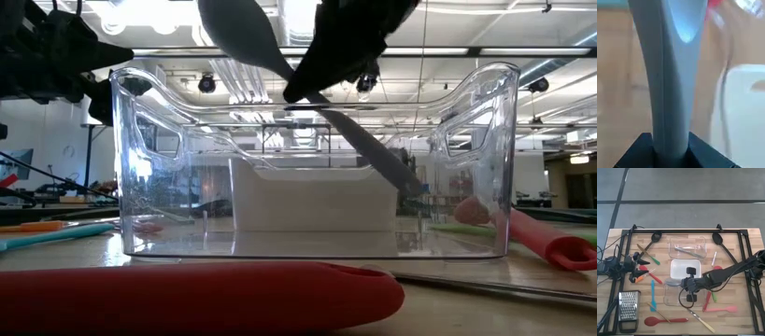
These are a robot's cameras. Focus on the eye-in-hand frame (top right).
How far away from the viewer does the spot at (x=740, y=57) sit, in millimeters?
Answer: 311 millimeters, roughly.
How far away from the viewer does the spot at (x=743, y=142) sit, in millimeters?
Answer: 262 millimeters, roughly.
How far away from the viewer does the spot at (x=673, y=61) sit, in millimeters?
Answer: 82 millimeters, roughly.
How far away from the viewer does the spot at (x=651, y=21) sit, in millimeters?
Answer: 82 millimeters, roughly.
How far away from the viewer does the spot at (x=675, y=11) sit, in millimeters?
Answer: 83 millimeters, roughly.
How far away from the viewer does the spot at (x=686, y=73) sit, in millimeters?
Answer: 87 millimeters, roughly.
